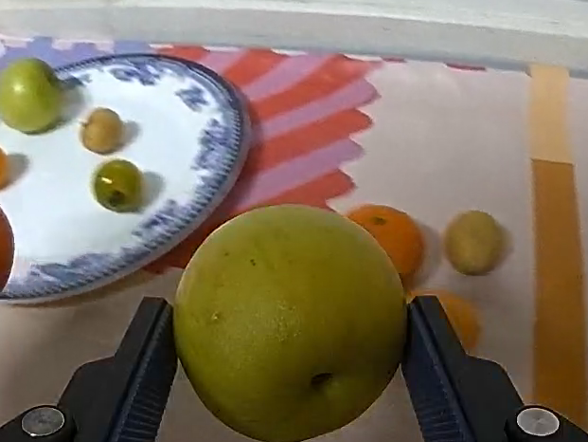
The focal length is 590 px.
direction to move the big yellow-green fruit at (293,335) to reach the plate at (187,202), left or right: left
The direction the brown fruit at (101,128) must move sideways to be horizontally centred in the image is right.
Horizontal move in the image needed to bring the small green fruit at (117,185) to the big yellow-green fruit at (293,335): right.
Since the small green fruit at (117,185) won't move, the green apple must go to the right in the image to meet it.
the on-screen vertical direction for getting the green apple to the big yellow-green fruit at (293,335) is down
